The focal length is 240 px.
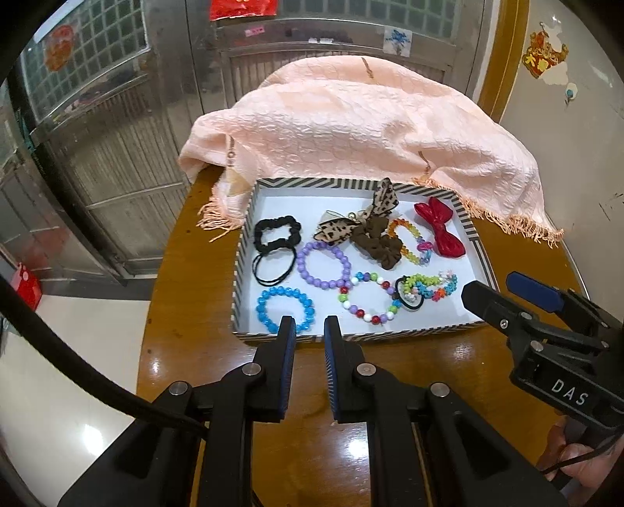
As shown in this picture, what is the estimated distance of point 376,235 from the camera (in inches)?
11.62

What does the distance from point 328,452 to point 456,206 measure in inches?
15.61

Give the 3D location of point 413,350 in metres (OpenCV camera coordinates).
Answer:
(0.116, 0.102, 0.245)

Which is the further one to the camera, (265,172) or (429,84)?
(429,84)

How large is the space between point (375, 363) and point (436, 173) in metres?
0.365

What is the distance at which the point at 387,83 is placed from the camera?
42.8 cm

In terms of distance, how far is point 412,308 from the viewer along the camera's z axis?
263 mm

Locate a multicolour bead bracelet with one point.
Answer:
[369, 298]

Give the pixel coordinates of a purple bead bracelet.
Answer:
(324,265)

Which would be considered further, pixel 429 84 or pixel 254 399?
pixel 429 84

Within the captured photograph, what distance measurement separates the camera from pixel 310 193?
357 mm

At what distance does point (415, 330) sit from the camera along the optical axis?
22.0cm

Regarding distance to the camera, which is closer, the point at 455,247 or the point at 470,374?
the point at 470,374

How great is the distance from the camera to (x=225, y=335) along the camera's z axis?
25.1cm

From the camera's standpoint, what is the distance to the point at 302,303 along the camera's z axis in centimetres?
27.0

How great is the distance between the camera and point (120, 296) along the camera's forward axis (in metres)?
1.110

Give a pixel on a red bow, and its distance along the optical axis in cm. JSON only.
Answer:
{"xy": [441, 232], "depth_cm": 31.4}

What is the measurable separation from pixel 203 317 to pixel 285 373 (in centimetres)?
22.2

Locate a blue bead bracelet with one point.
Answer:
(285,310)

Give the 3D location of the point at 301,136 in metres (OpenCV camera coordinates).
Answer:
(-0.017, -0.193, 0.333)

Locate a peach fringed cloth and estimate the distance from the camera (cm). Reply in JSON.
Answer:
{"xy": [359, 129], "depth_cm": 32.6}

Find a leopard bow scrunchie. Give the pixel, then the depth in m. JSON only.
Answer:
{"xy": [371, 230], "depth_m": 0.299}

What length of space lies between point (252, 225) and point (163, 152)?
613 millimetres
